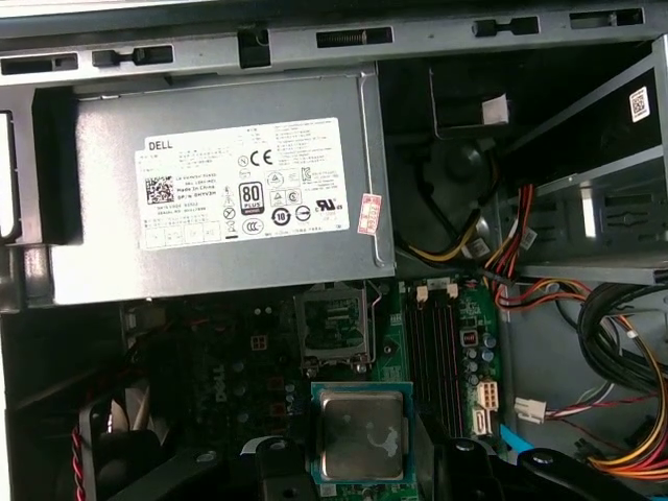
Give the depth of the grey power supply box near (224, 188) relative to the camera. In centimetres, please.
About 15.4 cm.
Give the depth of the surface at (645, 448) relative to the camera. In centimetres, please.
About 24.2 cm.
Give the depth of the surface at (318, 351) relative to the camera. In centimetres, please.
About 28.9 cm.
